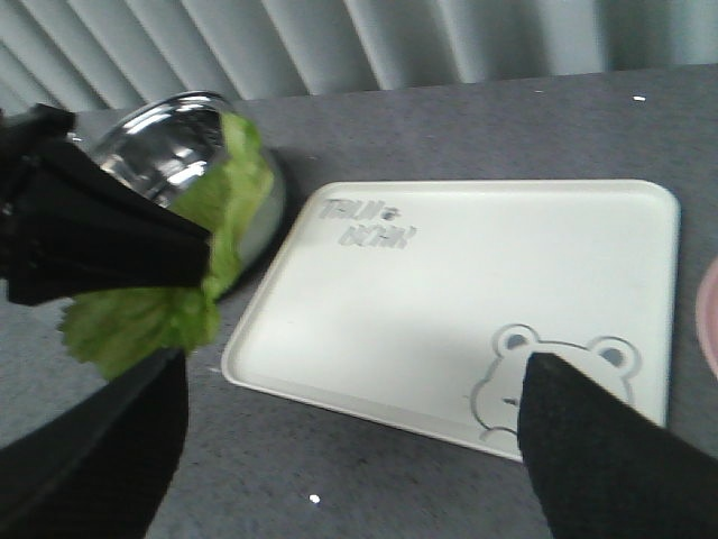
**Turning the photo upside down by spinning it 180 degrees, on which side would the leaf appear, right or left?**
right

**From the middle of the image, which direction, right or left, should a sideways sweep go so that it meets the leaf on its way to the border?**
left

